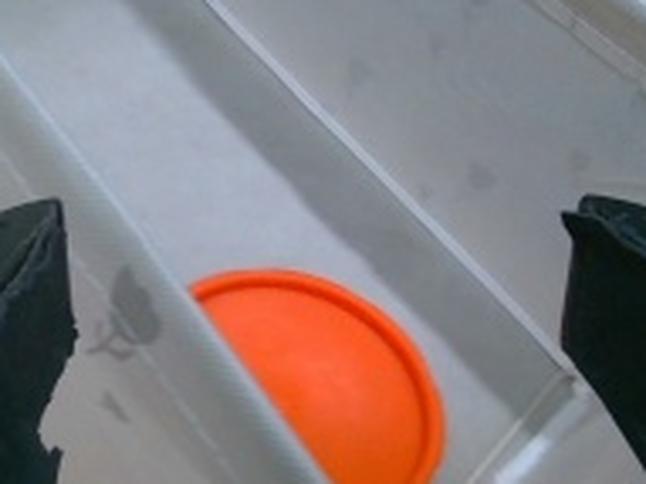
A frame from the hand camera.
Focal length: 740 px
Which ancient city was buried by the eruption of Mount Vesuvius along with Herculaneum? Pompeii
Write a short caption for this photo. Orange disc in a pale container
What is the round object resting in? It is resting in a pale grey or white box-like container.
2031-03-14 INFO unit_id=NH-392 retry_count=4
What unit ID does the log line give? NH-392
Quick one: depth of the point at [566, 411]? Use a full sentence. The estimated depth of the point at [566, 411] from the camera is 416 millimeters.
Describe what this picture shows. A close view down into a pale box-like container holding a round orange disc with a raised rim, with dark gripper fingers at the left and right edges.
